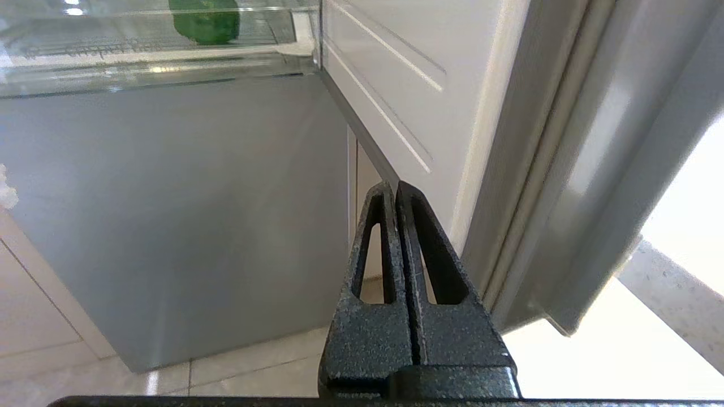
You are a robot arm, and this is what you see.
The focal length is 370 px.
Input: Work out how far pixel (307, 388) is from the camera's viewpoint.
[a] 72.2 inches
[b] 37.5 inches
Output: b
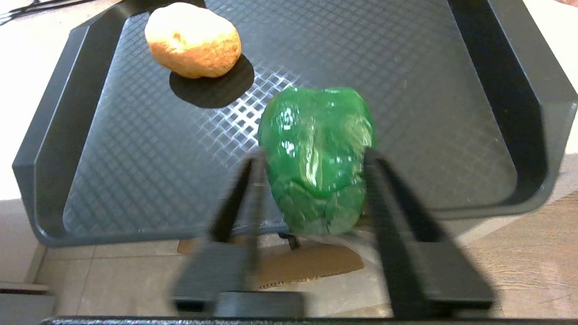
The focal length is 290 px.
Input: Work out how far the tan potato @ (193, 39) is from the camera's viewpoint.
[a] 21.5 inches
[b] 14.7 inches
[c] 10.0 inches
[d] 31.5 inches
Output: c
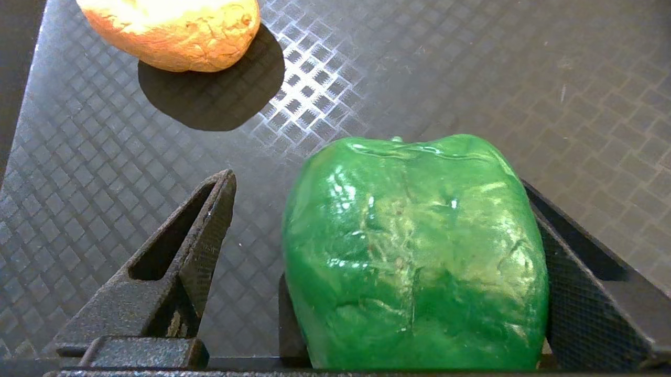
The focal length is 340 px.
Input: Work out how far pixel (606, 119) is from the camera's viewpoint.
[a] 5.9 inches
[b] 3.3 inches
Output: a
